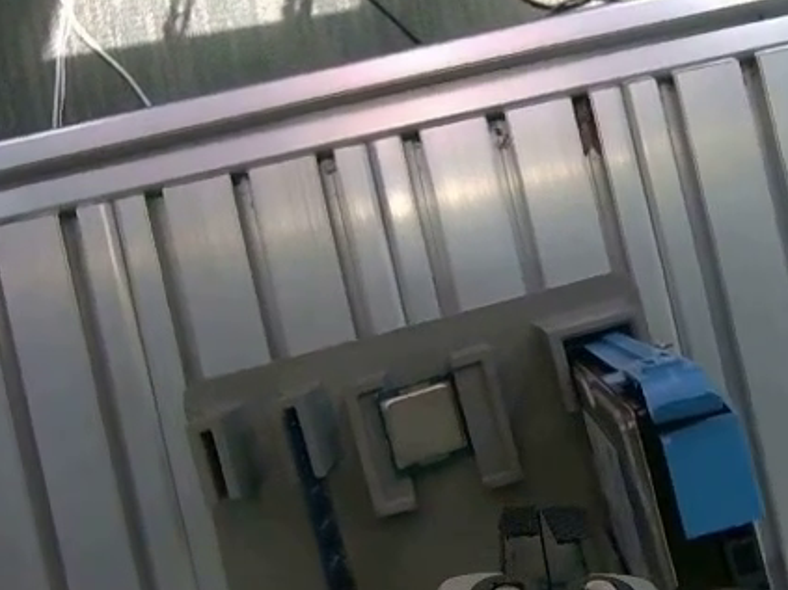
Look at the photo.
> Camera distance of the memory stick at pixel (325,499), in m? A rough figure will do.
0.32 m
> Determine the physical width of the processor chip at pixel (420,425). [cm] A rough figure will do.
3 cm
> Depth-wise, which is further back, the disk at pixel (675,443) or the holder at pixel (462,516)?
The holder
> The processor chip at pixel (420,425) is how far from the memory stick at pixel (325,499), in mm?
52 mm
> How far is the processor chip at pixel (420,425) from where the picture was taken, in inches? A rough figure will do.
12 in
